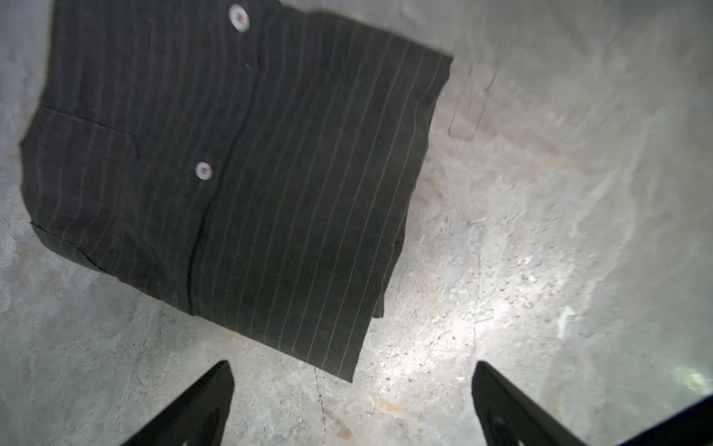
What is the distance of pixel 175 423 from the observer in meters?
0.064

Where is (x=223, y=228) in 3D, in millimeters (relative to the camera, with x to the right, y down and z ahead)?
(-97, 0, 191)

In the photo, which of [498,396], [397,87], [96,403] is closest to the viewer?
[498,396]

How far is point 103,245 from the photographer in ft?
0.684

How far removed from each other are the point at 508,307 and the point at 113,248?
319 mm

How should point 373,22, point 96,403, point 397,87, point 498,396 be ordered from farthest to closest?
point 96,403, point 373,22, point 397,87, point 498,396

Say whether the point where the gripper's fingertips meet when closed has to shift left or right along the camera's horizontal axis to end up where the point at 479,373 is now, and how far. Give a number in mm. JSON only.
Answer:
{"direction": "right", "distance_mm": 47}

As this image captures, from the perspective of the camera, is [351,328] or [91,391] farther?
[91,391]

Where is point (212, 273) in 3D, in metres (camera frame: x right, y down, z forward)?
(-0.107, 0.032, 0.192)

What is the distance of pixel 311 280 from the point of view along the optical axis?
18.4cm

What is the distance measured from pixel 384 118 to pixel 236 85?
108 millimetres

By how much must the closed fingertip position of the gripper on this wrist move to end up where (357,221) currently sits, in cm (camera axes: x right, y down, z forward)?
(0.5, -5.6, 8.9)

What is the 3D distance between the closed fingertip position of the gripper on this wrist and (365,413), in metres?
0.139

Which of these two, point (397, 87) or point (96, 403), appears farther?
point (96, 403)

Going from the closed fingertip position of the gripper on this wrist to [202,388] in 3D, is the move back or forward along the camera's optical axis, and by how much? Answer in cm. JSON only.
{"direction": "back", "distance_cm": 1.8}

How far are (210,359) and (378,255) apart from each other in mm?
175

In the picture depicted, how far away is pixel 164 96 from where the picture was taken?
186mm

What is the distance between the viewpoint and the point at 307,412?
20.8 cm

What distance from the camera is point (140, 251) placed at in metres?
0.208

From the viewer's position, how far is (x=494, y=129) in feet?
0.608

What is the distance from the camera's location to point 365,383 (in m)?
0.201

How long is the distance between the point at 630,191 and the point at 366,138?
0.187 metres

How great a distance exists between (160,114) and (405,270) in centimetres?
21.7

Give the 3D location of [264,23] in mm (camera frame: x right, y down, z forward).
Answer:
(-59, -129, 168)

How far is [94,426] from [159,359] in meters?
0.099

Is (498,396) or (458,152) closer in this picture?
(498,396)

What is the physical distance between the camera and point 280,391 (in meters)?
0.212
